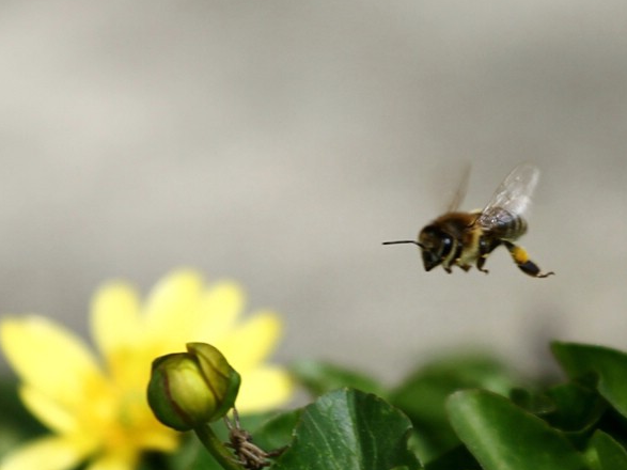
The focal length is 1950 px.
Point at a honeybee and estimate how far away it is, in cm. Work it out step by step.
Pixel: (482, 226)
Endpoints: (424, 257), (537, 185)
Size in the image = sqrt((537 - 424)**2 + (257 - 185)**2) = 134 px
True size ~ 1.5 cm
Depth = focal length * true size / size in the image = 1950 * 1.5 / 134 = 21.8 cm
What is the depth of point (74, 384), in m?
0.260
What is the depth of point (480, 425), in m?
0.180
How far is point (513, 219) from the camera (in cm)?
21.4
